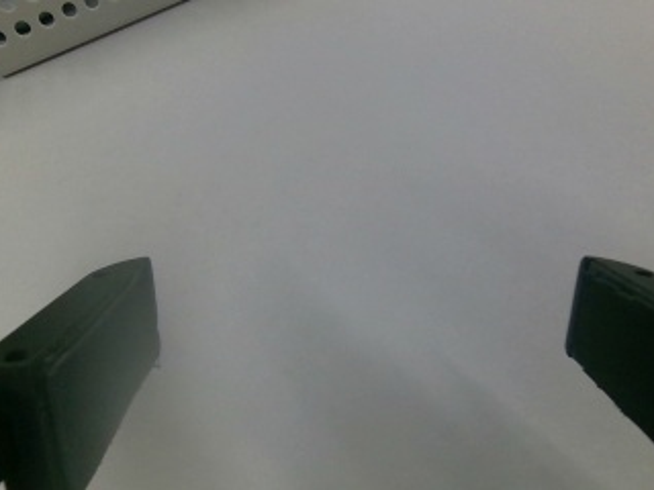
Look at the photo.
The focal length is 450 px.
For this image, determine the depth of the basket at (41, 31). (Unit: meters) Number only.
0.271
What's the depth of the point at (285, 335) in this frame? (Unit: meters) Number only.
0.151
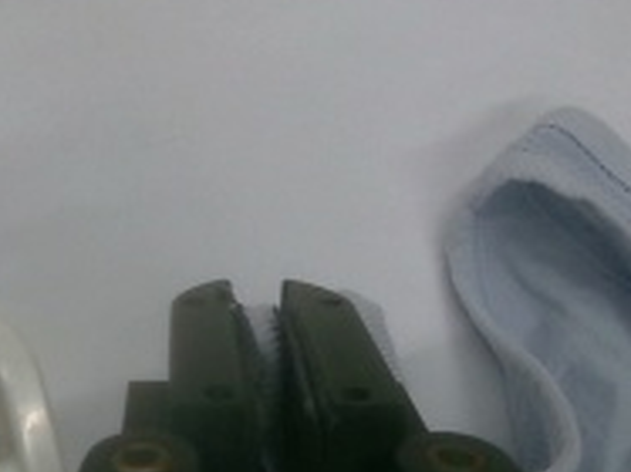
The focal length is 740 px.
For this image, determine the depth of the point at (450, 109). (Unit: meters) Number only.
0.250
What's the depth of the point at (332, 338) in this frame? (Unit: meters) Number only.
0.095
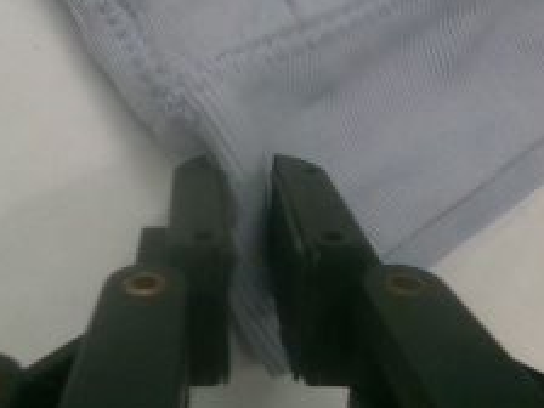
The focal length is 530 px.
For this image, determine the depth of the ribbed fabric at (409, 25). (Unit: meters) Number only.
0.151
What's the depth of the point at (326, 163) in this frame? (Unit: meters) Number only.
0.125
